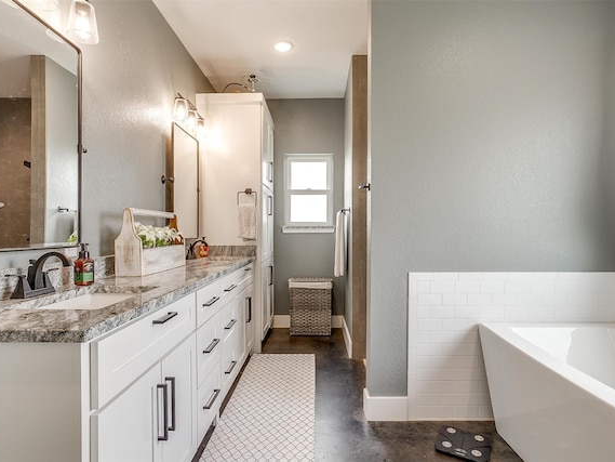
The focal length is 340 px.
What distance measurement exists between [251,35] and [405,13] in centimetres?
129

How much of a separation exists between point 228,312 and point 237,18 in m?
2.09

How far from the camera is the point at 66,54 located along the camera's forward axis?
1.54 m

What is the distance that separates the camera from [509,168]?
6.39 ft

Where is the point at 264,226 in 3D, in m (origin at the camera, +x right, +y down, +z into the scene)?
(-0.41, -0.04, 3.22)

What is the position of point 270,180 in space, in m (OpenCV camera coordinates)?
(-0.39, -0.54, 3.58)

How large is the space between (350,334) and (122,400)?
7.47 ft

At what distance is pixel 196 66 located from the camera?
315 cm

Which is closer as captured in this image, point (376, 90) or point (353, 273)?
point (376, 90)

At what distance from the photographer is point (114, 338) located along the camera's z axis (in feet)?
3.14

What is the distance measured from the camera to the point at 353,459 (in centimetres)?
166

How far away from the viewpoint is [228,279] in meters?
2.19

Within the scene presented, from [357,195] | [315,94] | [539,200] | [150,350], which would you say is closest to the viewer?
[150,350]

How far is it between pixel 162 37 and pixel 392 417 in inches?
117

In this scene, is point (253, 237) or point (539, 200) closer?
point (539, 200)

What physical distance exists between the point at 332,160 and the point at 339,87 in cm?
79

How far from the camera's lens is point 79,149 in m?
1.61

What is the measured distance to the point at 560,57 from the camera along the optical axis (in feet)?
6.32

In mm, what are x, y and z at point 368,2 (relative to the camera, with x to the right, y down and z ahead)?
(378, -1422, 2095)

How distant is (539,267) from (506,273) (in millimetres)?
203

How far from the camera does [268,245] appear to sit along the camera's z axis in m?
3.50

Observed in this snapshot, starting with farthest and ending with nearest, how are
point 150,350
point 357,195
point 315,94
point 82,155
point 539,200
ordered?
1. point 315,94
2. point 357,195
3. point 539,200
4. point 82,155
5. point 150,350

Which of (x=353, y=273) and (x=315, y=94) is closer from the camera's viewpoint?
(x=353, y=273)
